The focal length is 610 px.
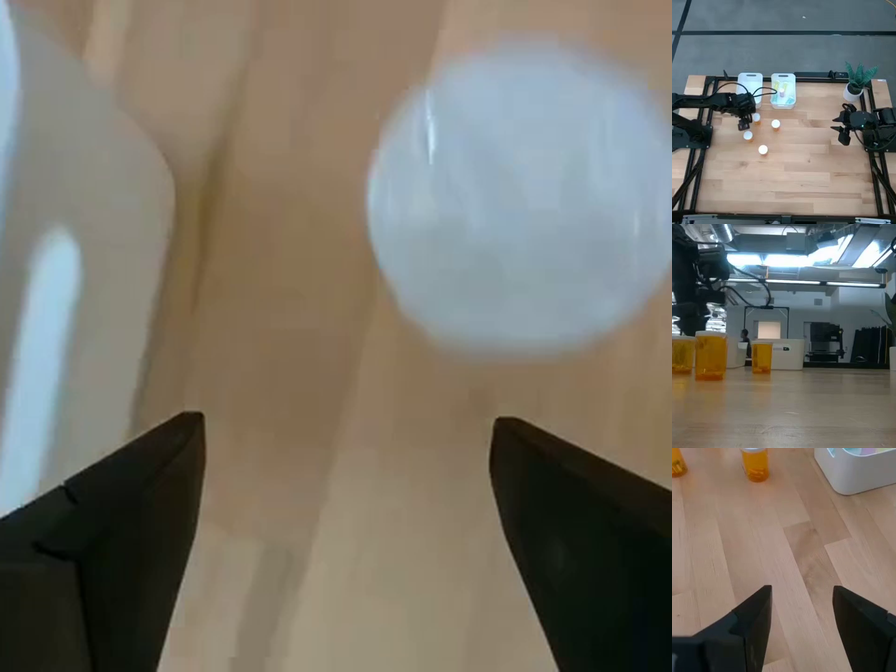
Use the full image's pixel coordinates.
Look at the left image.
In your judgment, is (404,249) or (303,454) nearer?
(404,249)

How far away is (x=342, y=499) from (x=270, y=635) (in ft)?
0.144

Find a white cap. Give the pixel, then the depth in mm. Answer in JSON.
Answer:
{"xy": [527, 196], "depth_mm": 88}

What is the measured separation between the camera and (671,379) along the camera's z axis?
150 mm

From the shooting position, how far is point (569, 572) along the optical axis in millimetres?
82

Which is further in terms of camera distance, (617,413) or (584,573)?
(617,413)

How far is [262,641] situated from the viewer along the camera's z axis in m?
0.164

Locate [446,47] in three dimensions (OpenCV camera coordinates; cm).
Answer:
(2.7, -7.1, 15.1)

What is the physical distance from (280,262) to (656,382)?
0.097 meters

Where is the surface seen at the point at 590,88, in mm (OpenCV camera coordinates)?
(35, -34, 86)

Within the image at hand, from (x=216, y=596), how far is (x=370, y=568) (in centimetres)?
4.4

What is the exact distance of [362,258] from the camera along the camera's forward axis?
0.156m

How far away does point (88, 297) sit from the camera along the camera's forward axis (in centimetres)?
11.9

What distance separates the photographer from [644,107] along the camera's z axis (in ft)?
0.280

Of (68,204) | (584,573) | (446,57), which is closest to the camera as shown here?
(584,573)

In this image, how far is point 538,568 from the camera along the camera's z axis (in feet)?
0.298

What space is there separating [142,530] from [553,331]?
2.43 inches

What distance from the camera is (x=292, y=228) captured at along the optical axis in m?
0.157
